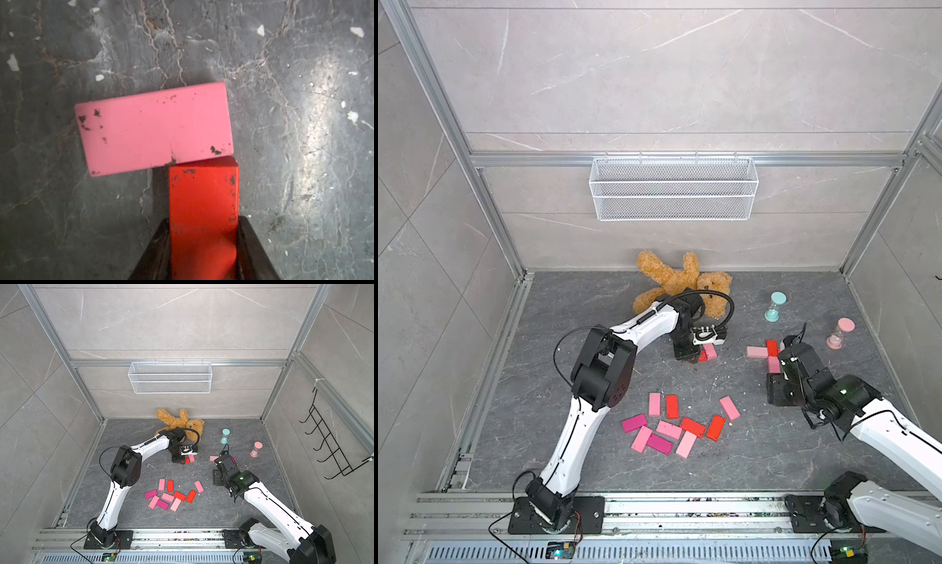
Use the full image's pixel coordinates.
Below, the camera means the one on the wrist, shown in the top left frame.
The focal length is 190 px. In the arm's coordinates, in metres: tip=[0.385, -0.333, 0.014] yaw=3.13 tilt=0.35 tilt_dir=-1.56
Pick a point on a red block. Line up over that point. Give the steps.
Red block: at (202, 197)
Spot straight below the gripper: (205, 231)
Error right in the image ≈ 0.000 m
Error up in the image ≈ 0.027 m
Image right, in the arm's axes = (cos(yaw), sin(yaw)) = (cos(3.13), sin(3.13)) = (-1.000, 0.012)
Image up, in the arm's axes = (-sin(yaw), cos(yaw)) = (-0.012, -1.000)
Move = error right × image right + error up × image up = 0.000 × (-1.000, 0.012) + 0.027 × (-0.012, -1.000) = (0.000, -0.027) m
Goal = tip + move = (0.385, -0.333) + (0.000, -0.027) = (0.385, -0.360) m
Distance to move = √(0.000² + (-0.027)²) = 0.027 m
Already lined up (within 0.02 m)? 0.027 ≥ 0.02, so no
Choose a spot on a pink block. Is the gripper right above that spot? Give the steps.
Pink block: at (154, 129)
Spot straight below the gripper: (205, 231)
Error right in the image ≈ -0.019 m
Error up in the image ≈ 0.052 m
Image right, in the arm's axes = (cos(yaw), sin(yaw)) = (cos(3.13), sin(3.13)) = (-1.000, 0.012)
Image up, in the arm's axes = (-sin(yaw), cos(yaw)) = (-0.012, -1.000)
Move = error right × image right + error up × image up = -0.019 × (-1.000, 0.012) + 0.052 × (-0.012, -1.000) = (0.018, -0.052) m
Goal = tip + move = (0.385, -0.333) + (0.018, -0.052) = (0.403, -0.385) m
Distance to move = √(0.018² + (-0.052)²) = 0.055 m
Lined up (within 0.02 m)? 0.055 ≥ 0.02, so no
